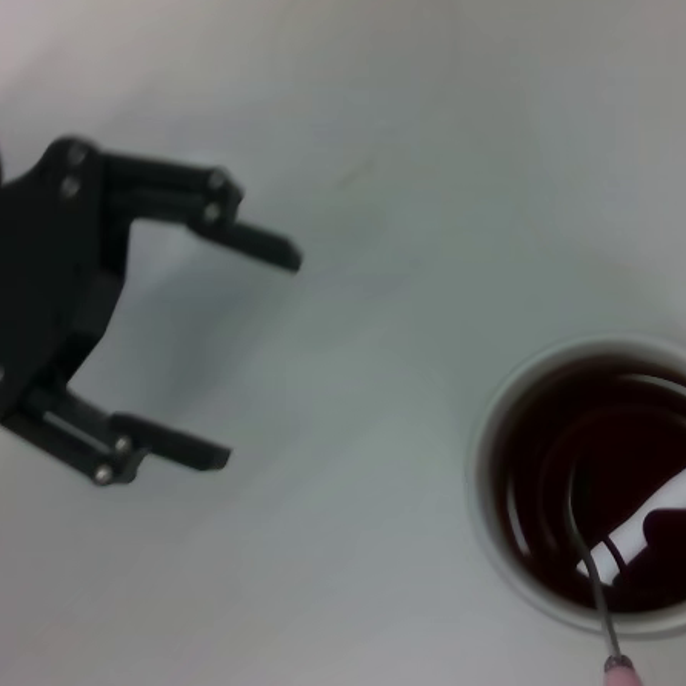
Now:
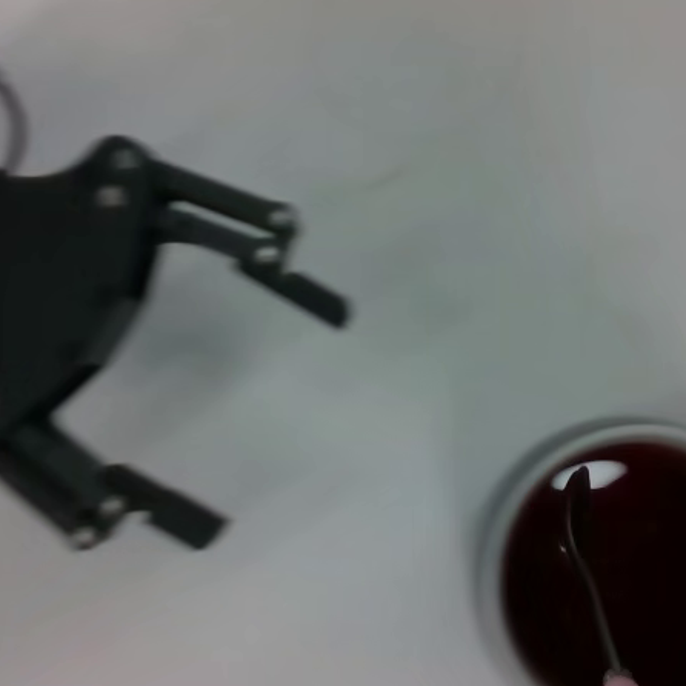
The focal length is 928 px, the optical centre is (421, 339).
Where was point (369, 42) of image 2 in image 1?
[335, 41]
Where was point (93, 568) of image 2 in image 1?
[145, 553]
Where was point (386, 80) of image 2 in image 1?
[354, 73]
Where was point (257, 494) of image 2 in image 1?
[283, 466]
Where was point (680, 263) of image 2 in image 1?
[647, 193]
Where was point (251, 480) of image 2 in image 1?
[276, 454]
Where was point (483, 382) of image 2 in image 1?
[476, 332]
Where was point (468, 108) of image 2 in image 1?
[431, 84]
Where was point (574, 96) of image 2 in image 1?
[527, 56]
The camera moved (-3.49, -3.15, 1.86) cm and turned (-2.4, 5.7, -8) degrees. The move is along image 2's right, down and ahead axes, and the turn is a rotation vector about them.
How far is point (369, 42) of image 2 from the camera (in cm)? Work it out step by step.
Match in image 1: (335, 41)
Lens distortion: small
Corrected for the turn = (335, 41) rotated by (2.4, -5.7, 8) degrees = (286, -22)
Shift in x = 286 - 369 = -83 px
Pixels from centre = 286 - 421 = -135 px
Depth = (focal length * move right - pixels from centre * move ahead) / shift = (928 * (-3.49) - (-135) * 1.86) / (-83) = (-3238.72 - (-251.1)) / (-83) = -2987.62 / (-83) = 36.0 cm
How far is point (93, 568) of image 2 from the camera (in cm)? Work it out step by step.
Match in image 1: (145, 553)
Lens distortion: small
Corrected for the turn = (145, 553) rotated by (2.4, -5.7, 8) degrees = (18, 472)
Shift in y = 472 - 568 = -96 px
Pixels from centre = 472 - 339 = 133 px
Depth = (focal length * move down - pixels from centre * move ahead) / shift = (928 * (-3.15) - 133 * 1.86) / (-96) = (-2923.2 - 247.38) / (-96) = -3170.58 / (-96) = 33.0 cm
